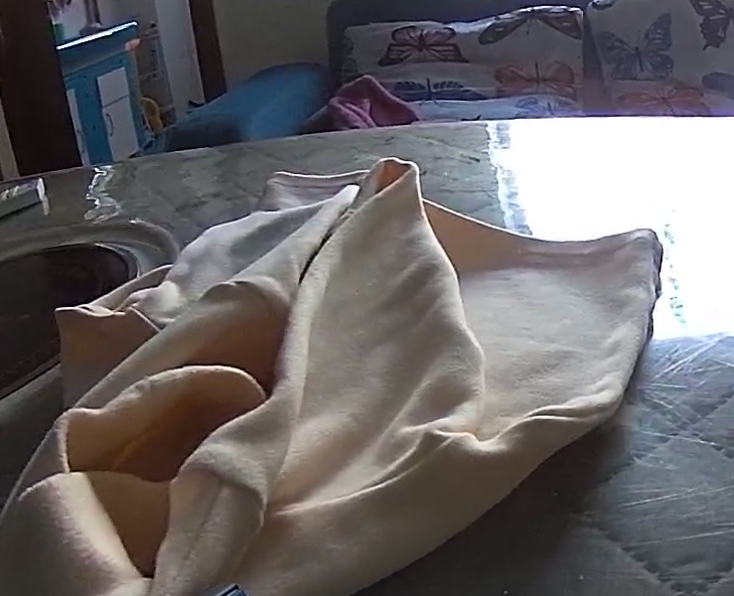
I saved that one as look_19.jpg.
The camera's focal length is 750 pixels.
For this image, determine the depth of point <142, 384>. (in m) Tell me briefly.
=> Somewhere near 0.20m.
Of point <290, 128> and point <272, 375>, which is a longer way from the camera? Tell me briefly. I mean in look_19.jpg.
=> Point <290, 128>, I'd say.
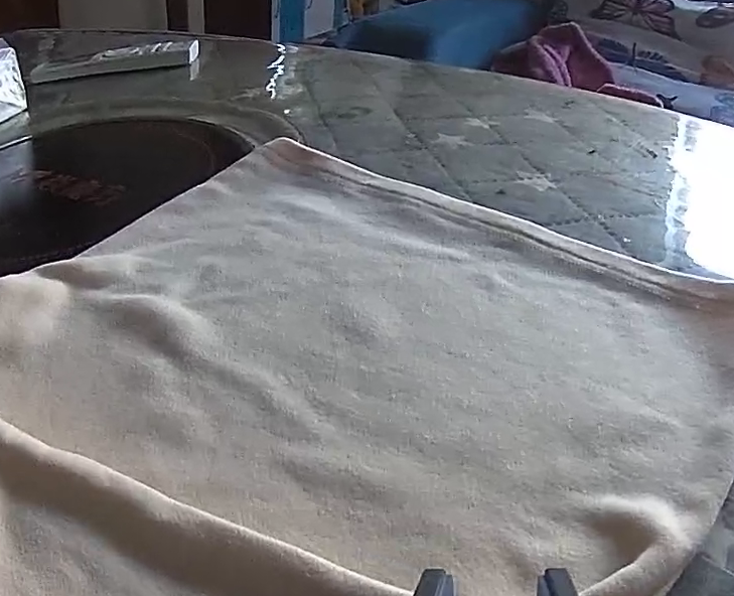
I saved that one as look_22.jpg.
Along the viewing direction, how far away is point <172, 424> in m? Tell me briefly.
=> Its depth is about 0.23m.
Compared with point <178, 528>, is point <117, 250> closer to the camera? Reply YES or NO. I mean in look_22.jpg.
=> NO
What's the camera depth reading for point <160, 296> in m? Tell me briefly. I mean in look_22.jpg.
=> I'd estimate 0.29m.
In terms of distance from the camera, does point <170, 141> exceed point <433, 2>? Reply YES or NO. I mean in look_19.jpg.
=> NO
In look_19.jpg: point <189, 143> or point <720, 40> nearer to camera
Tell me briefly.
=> Point <189, 143> is closest.
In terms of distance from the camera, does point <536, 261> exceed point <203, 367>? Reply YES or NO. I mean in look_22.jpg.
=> YES
